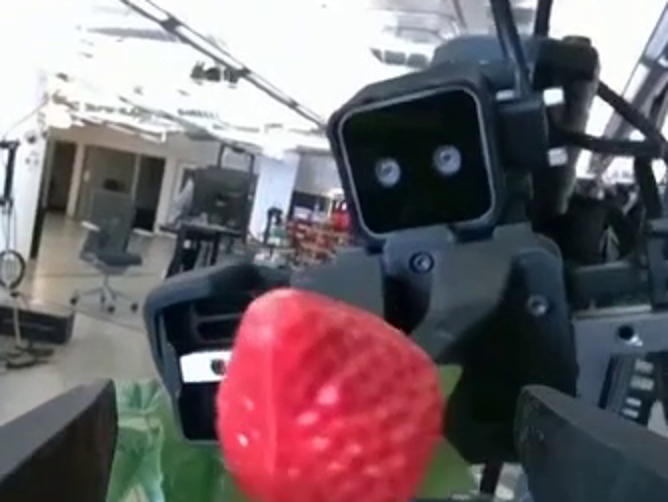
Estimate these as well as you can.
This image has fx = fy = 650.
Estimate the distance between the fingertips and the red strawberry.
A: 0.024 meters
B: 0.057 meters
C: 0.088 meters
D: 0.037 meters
A
